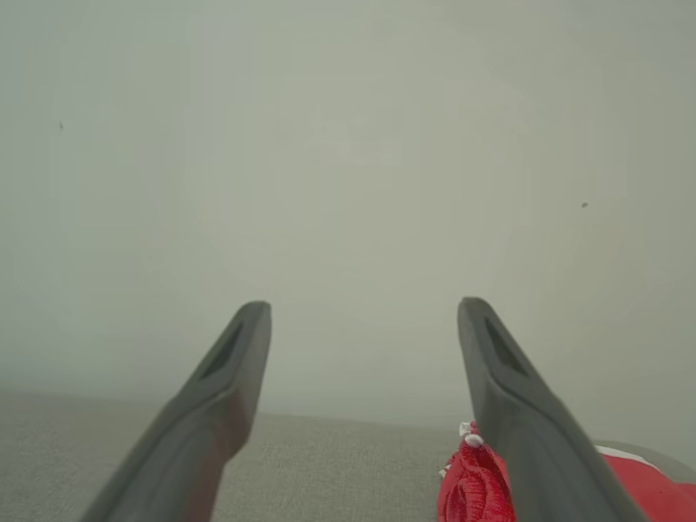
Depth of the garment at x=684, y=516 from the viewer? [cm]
28.2 cm
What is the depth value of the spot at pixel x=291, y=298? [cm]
57.8 cm
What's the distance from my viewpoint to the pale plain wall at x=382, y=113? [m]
0.533 m
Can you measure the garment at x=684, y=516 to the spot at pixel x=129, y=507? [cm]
36.4 cm
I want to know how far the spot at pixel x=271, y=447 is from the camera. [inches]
15.2 in
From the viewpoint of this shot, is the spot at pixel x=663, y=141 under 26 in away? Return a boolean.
true
